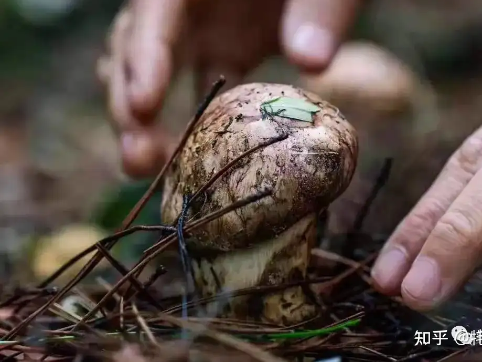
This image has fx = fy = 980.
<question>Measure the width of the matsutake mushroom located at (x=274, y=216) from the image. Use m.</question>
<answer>0.059 m</answer>
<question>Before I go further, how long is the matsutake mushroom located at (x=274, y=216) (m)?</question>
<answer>0.085 m</answer>
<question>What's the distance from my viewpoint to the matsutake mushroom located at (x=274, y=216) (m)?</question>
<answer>0.343 m</answer>
